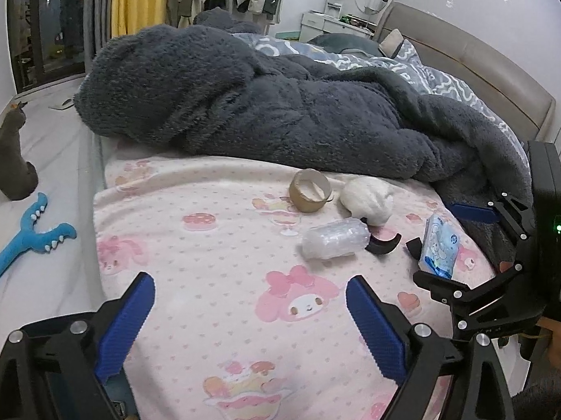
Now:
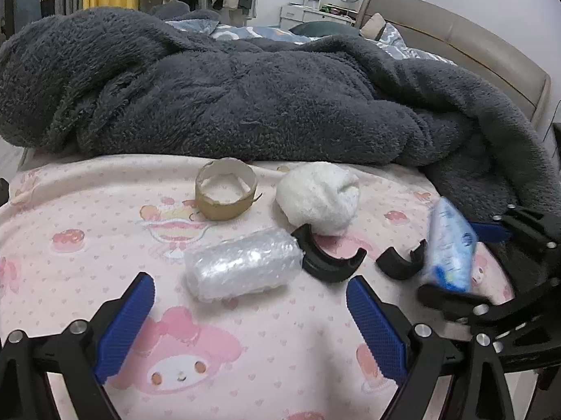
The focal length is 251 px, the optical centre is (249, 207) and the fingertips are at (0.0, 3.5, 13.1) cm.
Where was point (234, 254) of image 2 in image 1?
[339, 230]
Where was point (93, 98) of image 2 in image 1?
[205, 107]
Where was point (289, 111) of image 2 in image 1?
[348, 138]
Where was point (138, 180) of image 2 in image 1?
[243, 179]
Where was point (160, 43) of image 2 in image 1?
[253, 68]
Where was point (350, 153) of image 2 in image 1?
[384, 170]
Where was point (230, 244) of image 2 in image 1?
[332, 225]
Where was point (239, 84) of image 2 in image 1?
[311, 111]
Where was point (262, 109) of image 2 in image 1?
[331, 134]
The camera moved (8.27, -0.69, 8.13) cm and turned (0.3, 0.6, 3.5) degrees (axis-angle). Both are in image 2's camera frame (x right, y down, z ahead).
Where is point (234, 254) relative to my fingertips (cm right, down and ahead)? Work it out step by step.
Match in image 1: (339, 230)
Lens distortion: small
Without the rotation = (339, 230) rotated by (-0.3, -0.6, -3.5) degrees = (337, 226)
Shift in x = 337 − 234 = 103 px
Pixels from centre = 337 − 249 = 88 px
Depth = (focal length × move right − pixels from centre × move ahead) ÷ shift = (251 × 8.27 − 88 × 8.13) ÷ 103 = (2075.77 − 715.44) ÷ 103 = 1360.33 ÷ 103 = 13.2 cm
Right of the camera = (x − centre x) × depth ÷ focal length = (234 − 249) × 13.2 ÷ 251 = -0.8 cm
Down from the camera = (y − centre y) × depth ÷ focal length = (254 − 207) × 13.2 ÷ 251 = 2.5 cm
From the fingertips = (right, down, depth) − fingertips = (-0.8, 2.5, 13.2) − (0.0, 3.5, 13.1) = (-0.8, -1.0, 0.1) cm
Would closing now pinch that exact spot? yes
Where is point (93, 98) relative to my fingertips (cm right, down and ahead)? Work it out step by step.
Match in image 1: (205, 107)
Lens distortion: too large to triangulate
Depth by eye ≈ 17.6 cm
Right of the camera ≈ -13.9 cm
Down from the camera ≈ -9.7 cm
From the fingertips = (right, down, depth) − fingertips = (-13.9, -9.7, 17.6) − (0.0, 3.5, 13.1) = (-13.9, -13.2, 4.5) cm
Would closing now pinch that exact spot? no
